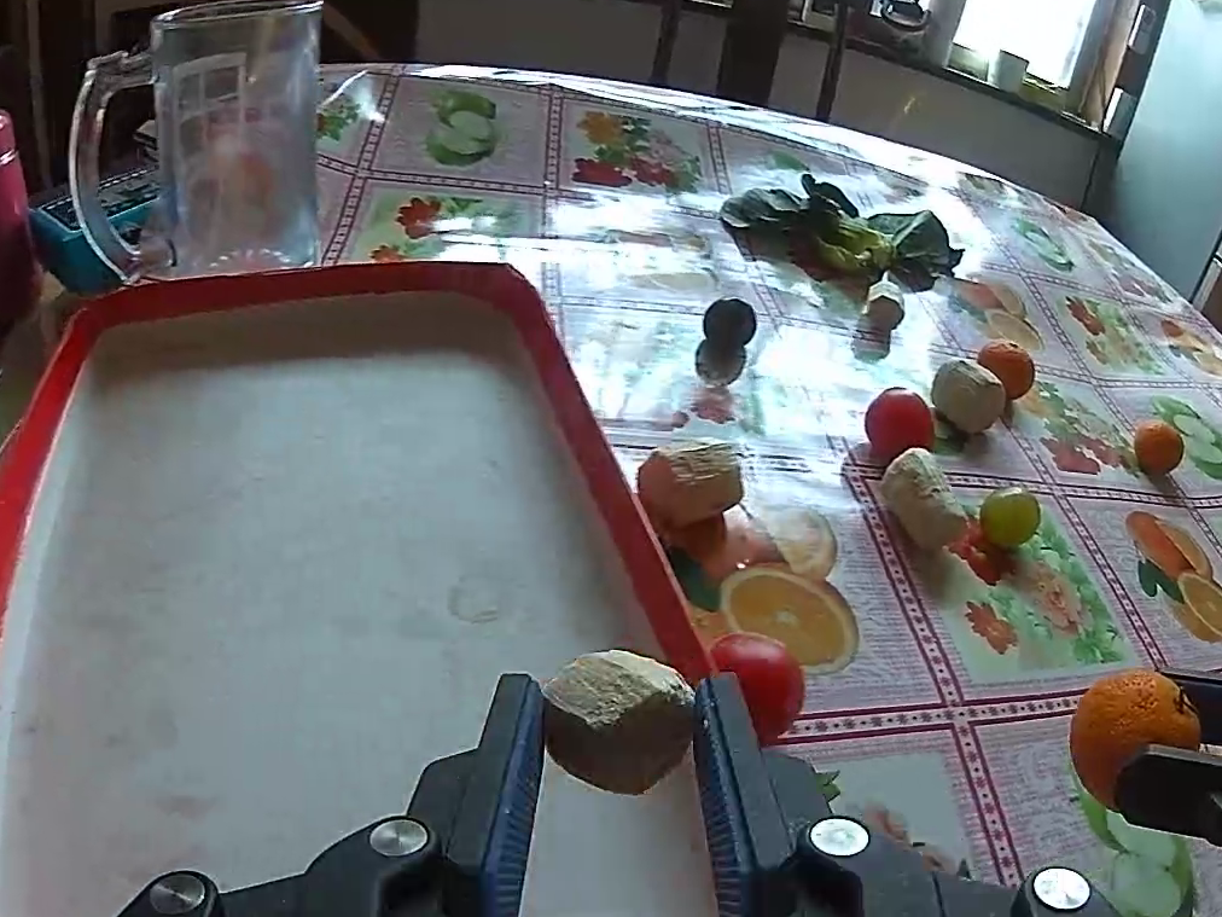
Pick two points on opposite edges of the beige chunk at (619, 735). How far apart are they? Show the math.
Actual size ≈ 2.5 cm
Edge pixels: (619, 650), (619, 794)
Size in the image = 794 − 650 = 144 px
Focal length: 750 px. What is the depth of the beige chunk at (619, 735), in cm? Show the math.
Distance from the camera = focal length × actual size ÷ size in the image = 750 × 2.5 ÷ 144 = 13.0 cm
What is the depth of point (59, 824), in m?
0.141
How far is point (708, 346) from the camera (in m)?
0.363
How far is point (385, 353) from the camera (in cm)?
30.9
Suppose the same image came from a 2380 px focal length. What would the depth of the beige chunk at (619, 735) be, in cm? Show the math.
Distance from the camera = focal length × actual size ÷ size in the image = 2380 × 2.5 ÷ 144 = 41.3 cm
